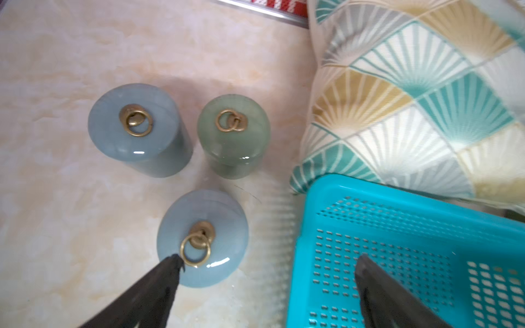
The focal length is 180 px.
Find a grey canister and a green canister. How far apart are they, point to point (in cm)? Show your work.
Grey canister: at (135, 124), depth ≈ 17.2 cm
Green canister: at (234, 123), depth ≈ 19.0 cm
Gap in the image plane ≈ 9.0 cm
Depth gap = 19.0 − 17.2 = 1.8 cm
Straight-line distance = √(gap in the image plane² + depth gap²) = √(9.0² + 1.8²) = 9.2 cm
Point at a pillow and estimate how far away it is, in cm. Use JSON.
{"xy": [416, 113], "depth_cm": 17.5}
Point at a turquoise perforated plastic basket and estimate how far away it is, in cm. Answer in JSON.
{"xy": [449, 249], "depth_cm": 31.0}
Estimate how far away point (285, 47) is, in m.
0.356
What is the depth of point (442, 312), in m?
0.279
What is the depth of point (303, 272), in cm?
15.7
